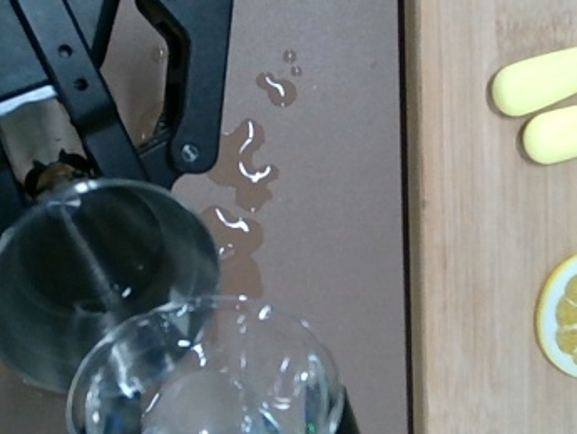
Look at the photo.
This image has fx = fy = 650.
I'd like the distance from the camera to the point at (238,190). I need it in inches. It's roughly 10.9 in from the lens.
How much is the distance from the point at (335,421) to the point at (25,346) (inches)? That's roughly 2.8 in.
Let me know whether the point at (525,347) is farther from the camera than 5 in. yes
